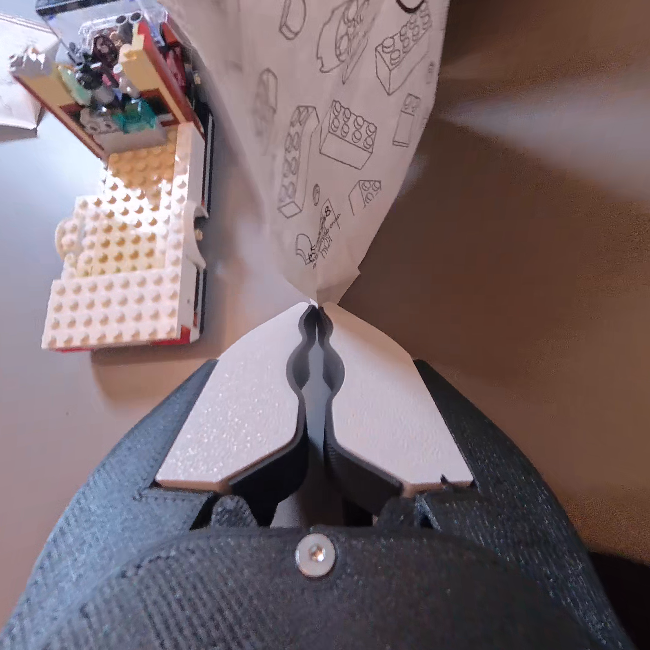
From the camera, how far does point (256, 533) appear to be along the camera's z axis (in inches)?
2.02

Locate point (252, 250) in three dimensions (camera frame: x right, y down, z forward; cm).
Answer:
(-3.8, -3.8, 16.8)

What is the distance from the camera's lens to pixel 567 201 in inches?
6.03

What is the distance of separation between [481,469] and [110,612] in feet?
0.215

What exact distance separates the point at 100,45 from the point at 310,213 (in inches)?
6.53

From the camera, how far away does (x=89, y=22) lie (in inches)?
6.10

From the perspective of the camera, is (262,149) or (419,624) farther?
(262,149)

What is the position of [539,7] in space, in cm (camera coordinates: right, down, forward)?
(11.7, -17.3, 18.6)

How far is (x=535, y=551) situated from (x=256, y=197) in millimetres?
177

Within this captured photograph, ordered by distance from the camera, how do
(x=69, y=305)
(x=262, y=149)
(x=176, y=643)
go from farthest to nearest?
(x=69, y=305) → (x=262, y=149) → (x=176, y=643)

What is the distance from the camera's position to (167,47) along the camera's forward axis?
167 millimetres

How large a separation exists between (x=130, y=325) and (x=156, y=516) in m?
0.105

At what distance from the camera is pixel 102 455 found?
148mm

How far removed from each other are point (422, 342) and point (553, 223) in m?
0.080

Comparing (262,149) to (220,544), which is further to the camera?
(262,149)

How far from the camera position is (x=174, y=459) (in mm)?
66

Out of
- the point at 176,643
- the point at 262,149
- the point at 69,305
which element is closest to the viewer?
the point at 176,643

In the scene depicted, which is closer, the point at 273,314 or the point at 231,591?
the point at 231,591

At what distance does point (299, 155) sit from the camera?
8.5cm

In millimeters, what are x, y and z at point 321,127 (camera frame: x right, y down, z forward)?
(-1, -51, 86)

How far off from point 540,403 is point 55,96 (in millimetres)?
249

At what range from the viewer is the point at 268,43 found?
6.6cm

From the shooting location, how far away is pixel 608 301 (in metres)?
0.139
